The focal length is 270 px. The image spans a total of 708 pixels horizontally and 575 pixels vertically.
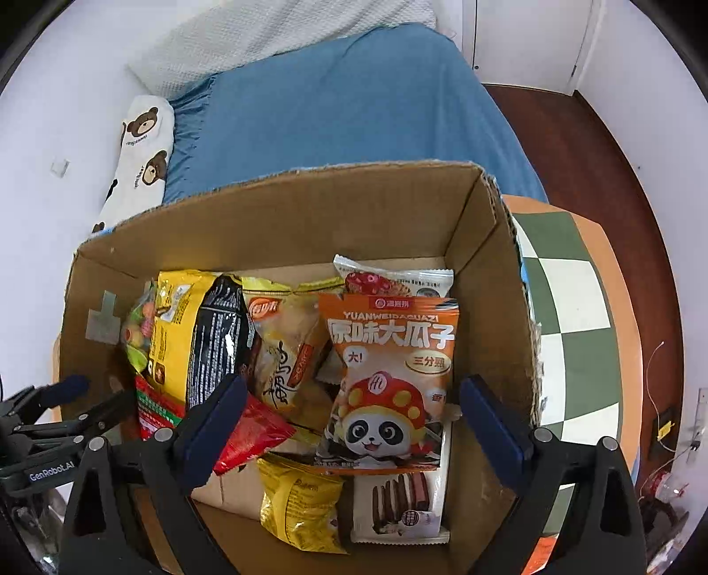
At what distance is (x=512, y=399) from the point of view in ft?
0.36

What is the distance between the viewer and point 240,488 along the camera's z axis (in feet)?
0.65

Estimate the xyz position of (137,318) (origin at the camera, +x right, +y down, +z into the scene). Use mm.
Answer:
(-216, 18, 210)

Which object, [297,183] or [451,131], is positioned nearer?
[297,183]

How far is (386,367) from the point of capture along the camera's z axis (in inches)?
6.03

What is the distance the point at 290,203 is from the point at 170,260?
0.484 ft

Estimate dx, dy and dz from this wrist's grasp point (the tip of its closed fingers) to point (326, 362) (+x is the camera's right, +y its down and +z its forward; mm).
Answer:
(-20, 6, 56)

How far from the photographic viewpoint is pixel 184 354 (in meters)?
0.19

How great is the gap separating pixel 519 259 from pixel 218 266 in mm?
228

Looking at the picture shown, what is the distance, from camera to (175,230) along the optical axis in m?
0.16

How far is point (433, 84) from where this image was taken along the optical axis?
0.56 meters

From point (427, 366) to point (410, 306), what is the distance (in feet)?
0.12

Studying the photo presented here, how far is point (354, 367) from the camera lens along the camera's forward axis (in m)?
0.15

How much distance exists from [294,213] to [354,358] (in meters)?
0.09

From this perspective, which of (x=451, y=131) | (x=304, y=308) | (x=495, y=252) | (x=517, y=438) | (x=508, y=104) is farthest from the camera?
(x=508, y=104)

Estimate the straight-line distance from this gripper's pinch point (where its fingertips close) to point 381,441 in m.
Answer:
0.05

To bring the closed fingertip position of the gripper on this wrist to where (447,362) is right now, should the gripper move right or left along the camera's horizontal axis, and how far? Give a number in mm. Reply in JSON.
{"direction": "right", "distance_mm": 55}

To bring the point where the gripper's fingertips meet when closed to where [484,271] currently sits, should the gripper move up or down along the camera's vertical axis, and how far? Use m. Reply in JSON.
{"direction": "up", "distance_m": 0.053}

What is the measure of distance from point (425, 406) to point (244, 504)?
20.4 cm

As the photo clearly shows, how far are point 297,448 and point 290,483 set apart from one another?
3.5 cm

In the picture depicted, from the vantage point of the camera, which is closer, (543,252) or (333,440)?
(333,440)

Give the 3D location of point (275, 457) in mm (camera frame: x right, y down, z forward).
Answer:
(-66, 131, 195)

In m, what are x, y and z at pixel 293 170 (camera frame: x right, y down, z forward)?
(-0.031, -0.067, 0.128)

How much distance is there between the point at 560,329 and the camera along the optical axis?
7.65 inches

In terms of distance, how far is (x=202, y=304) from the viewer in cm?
20.4

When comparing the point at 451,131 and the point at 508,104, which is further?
the point at 508,104

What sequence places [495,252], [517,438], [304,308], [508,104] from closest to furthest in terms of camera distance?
[517,438], [495,252], [304,308], [508,104]
